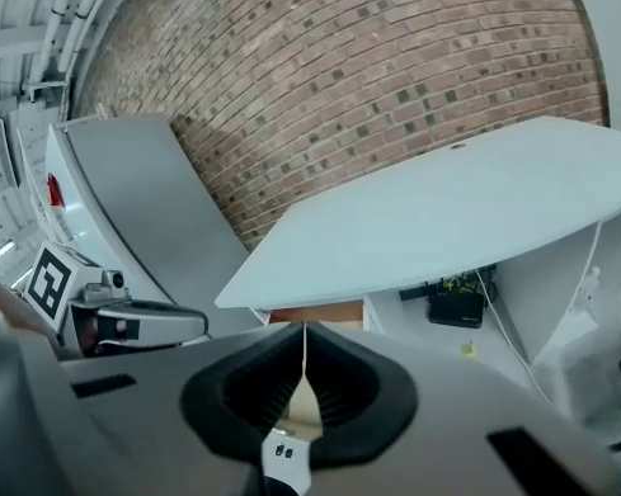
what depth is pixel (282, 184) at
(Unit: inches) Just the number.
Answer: 34.2
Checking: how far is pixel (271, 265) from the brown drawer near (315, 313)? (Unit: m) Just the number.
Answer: 0.173
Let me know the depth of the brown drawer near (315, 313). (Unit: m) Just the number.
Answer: 0.504
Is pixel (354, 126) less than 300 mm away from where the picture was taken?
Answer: No
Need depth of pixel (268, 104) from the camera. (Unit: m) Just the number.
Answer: 0.666
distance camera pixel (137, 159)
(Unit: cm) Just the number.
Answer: 57.5
